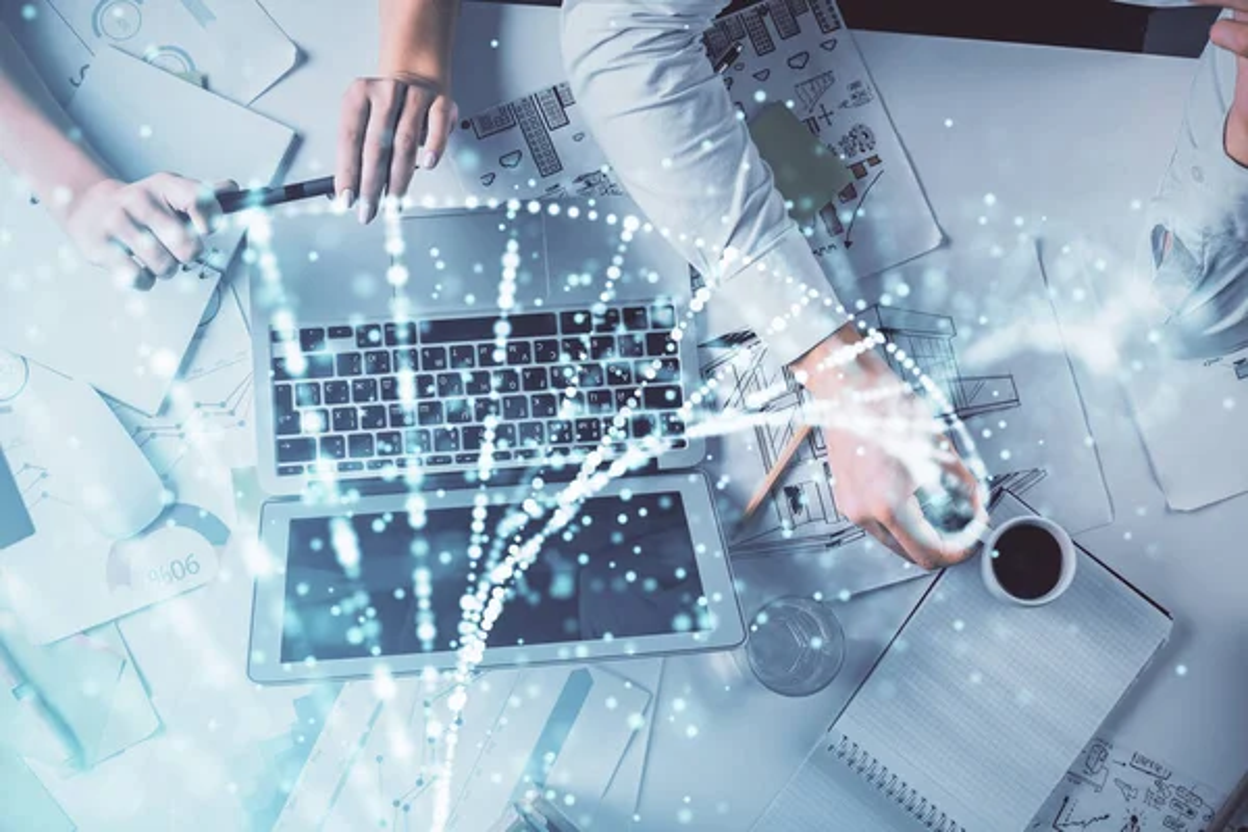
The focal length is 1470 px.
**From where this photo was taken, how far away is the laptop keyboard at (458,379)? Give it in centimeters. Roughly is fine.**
about 97 cm

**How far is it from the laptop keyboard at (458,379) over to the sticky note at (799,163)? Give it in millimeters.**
about 284 mm

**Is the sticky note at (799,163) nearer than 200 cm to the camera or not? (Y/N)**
Y

